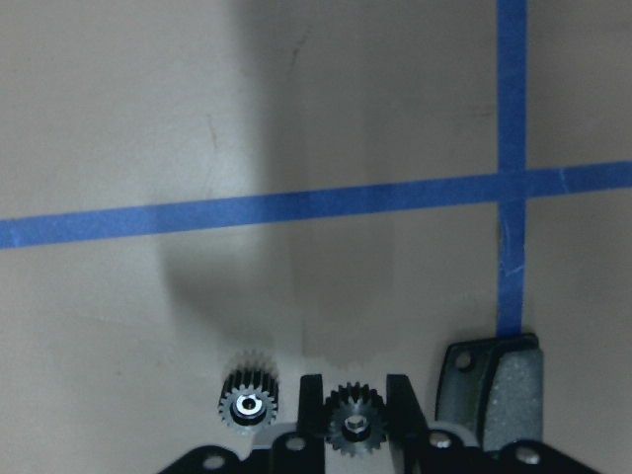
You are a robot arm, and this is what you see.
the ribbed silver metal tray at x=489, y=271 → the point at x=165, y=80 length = ribbed silver metal tray not found
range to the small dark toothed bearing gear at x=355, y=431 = 14.2 cm
